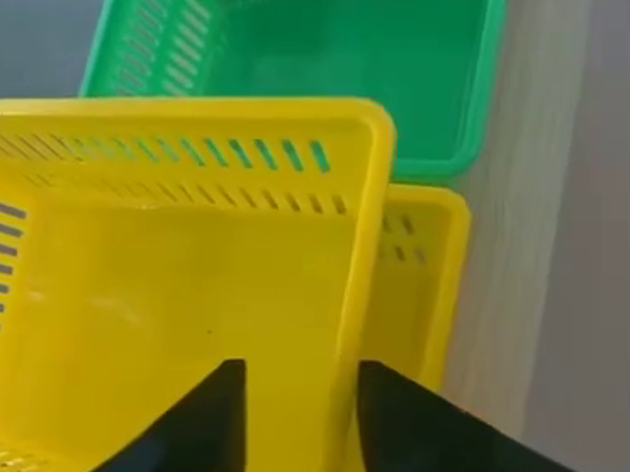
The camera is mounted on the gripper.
to get to the yellow basket located at (x=121, y=248), which way does the gripper go and how far on each axis
Answer in centimeters. Answer: left 5.7 / up 0.1 / forward 9.1
